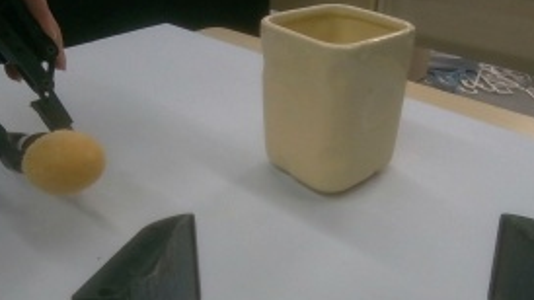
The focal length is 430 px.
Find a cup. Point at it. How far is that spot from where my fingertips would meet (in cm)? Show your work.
Where the fingertips would meet: pixel (338, 235), depth ≈ 11.2 cm
Cup: pixel (310, 123), depth ≈ 27.7 cm
Forward = object depth - fingertip depth = 27.7 - 11.2 = 16.5 cm
Right of the fingertips ≈ -0.5 cm
Down from the fingertips ≈ -6.3 cm
Total distance = √(forward² + right² + down²) = √(16.5² + (-0.5)² + (-6.3)²) = 17.7 cm
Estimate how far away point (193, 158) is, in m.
0.345
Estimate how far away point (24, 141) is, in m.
0.276
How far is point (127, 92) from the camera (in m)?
0.443
